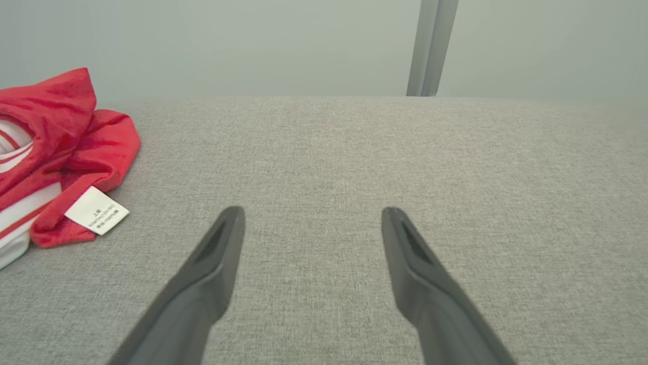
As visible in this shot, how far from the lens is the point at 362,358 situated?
15.9cm

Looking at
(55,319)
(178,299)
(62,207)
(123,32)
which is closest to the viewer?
(178,299)

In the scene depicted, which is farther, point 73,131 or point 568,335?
point 73,131

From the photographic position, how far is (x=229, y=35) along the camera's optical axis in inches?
24.65

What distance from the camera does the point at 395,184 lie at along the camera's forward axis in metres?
0.258

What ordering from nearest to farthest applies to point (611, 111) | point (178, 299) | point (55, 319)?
1. point (178, 299)
2. point (55, 319)
3. point (611, 111)

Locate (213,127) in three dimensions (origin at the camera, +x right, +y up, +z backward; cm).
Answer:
(-10.6, 5.3, -33.1)

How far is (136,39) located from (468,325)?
0.720 m

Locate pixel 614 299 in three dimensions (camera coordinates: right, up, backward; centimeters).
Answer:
(15.6, -6.3, -18.7)

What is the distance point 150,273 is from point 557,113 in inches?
15.99

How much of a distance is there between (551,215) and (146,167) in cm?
29.7

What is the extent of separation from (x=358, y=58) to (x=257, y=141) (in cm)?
43.2

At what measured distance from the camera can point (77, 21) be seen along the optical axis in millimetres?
591

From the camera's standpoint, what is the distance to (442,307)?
0.248 feet

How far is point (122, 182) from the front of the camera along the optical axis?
9.98 inches

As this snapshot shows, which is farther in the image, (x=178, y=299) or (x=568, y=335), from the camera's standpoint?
(x=568, y=335)

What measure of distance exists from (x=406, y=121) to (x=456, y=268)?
177 millimetres

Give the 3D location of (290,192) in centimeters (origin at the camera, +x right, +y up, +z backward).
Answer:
(-2.4, -0.8, -24.8)

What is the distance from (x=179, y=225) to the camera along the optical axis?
0.717ft

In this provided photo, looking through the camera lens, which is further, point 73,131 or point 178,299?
point 73,131

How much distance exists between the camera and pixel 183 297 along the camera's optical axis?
0.072 metres

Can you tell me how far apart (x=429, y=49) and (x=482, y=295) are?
0.587 metres

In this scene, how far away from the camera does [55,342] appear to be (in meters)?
0.156
